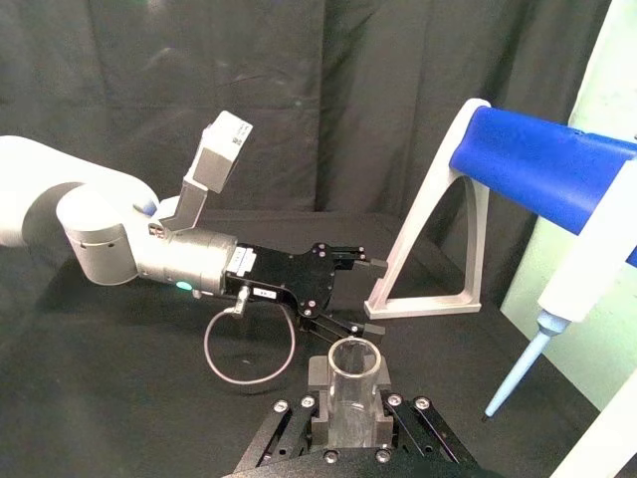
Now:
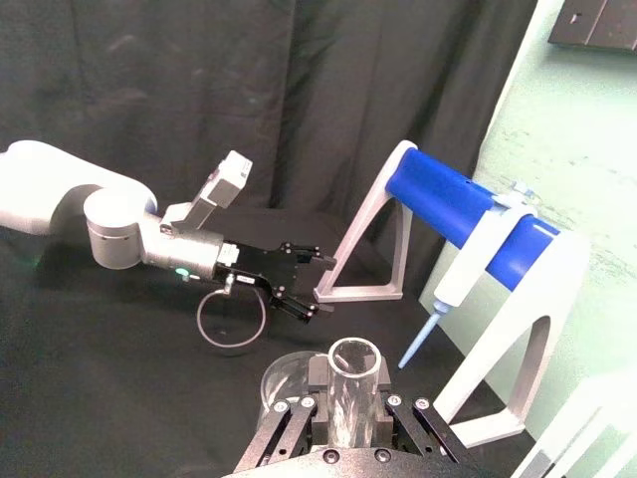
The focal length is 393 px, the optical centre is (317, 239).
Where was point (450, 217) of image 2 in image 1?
[552, 187]
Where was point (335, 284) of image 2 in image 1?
[391, 295]
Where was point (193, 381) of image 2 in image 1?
[200, 430]
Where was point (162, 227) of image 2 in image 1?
[151, 228]
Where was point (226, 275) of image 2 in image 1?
[239, 288]
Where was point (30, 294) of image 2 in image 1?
[28, 318]
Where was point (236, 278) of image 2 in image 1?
[252, 292]
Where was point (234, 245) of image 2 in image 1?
[250, 249]
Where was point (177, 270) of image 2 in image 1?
[178, 284]
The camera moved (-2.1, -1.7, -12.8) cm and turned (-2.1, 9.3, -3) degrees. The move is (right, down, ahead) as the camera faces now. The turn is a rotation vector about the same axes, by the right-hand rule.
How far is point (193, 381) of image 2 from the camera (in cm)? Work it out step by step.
Match in image 1: (200, 430)
Lens distortion: small
Without the rotation = (200, 430) rotated by (2.1, -9.3, 3) degrees = (119, 416)
Shift in x = 119 − 193 = -74 px
Pixels from centre = 119 − 317 = -198 px
Depth = (focal length × move right − pixels from centre × move ahead) / shift = (393 × (-2.1) − (-198) × (-12.8)) / (-74) = (-825.3 − 2534.4) / (-74) = -3359.7 / (-74) = 45.4 cm
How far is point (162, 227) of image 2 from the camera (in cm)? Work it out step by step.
Match in image 1: (151, 228)
Lens distortion: small
Without the rotation = (151, 228) rotated by (2.1, -9.3, 3) degrees = (70, 201)
Shift in x = 70 − 162 = -92 px
Pixels from centre = 70 − 317 = -247 px
Depth = (focal length × move right − pixels from centre × move ahead) / shift = (393 × (-2.1) − (-247) × (-12.8)) / (-92) = (-825.3 − 3161.6) / (-92) = -3986.9 / (-92) = 43.3 cm
